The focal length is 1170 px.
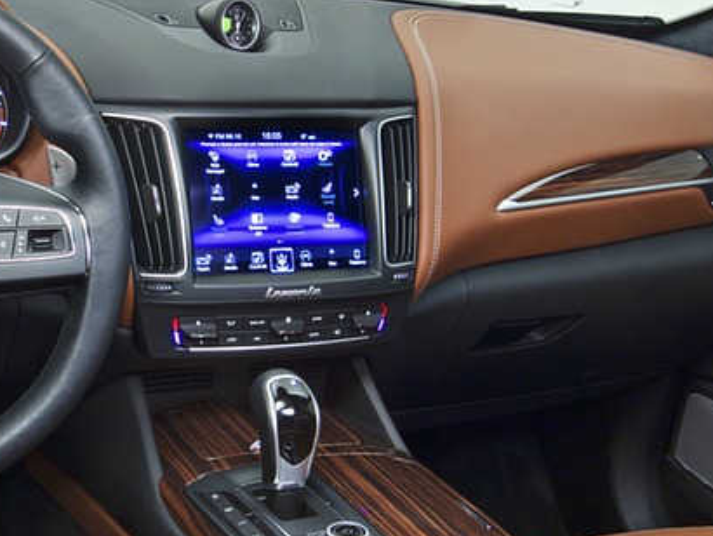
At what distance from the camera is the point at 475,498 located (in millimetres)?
2497

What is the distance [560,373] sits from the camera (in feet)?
7.59

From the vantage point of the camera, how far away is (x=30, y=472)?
193cm

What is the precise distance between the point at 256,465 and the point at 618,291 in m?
0.84

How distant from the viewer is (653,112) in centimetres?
212

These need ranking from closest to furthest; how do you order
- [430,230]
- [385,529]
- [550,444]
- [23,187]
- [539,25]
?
1. [23,187]
2. [385,529]
3. [430,230]
4. [539,25]
5. [550,444]

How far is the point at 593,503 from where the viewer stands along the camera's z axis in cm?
253

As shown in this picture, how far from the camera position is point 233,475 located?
160 cm

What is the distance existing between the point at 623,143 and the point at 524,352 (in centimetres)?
40

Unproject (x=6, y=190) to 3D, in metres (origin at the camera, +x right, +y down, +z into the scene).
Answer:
(-0.37, -0.08, 1.22)

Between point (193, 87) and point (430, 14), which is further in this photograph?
point (430, 14)

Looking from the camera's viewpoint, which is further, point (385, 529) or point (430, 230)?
point (430, 230)

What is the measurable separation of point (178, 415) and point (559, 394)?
918 millimetres

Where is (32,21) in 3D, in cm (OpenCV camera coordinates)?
(-45, -34, 161)

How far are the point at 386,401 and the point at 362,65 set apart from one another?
64cm

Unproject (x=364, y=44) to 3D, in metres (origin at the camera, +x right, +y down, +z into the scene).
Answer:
(0.01, -0.33, 1.84)

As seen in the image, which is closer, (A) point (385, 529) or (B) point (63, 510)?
(A) point (385, 529)

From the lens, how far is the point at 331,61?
1772mm

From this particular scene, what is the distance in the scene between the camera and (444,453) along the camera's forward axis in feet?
8.16

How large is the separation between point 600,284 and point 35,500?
105 centimetres

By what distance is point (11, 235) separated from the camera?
1.21 metres

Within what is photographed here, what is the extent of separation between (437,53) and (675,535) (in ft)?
2.66

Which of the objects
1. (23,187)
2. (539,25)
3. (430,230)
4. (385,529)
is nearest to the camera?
(23,187)
